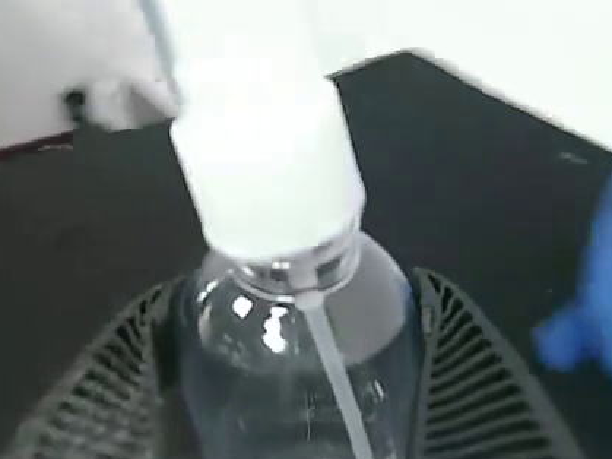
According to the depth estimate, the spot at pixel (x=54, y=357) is twenty-nine centimetres from the camera.
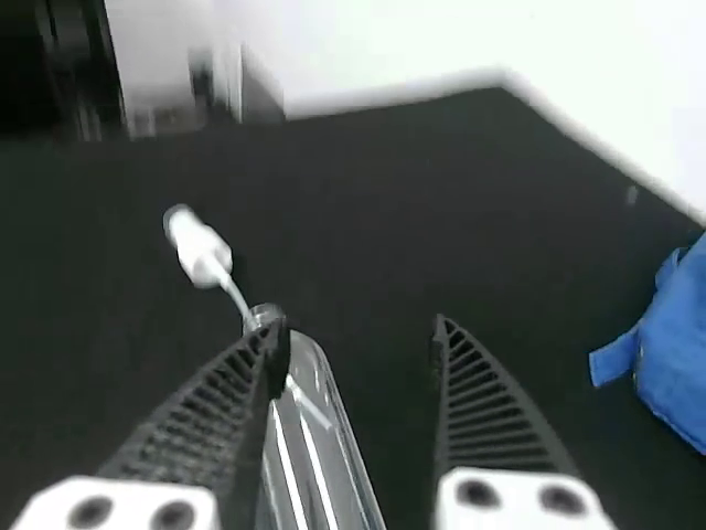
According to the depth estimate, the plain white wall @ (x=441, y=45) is sixty centimetres from the camera.
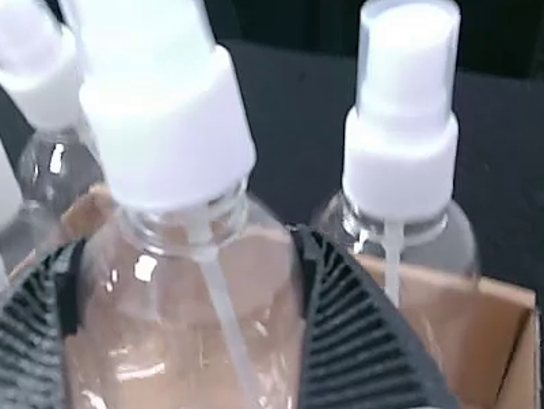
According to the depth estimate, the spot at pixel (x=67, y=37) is fourteen centimetres from the camera.
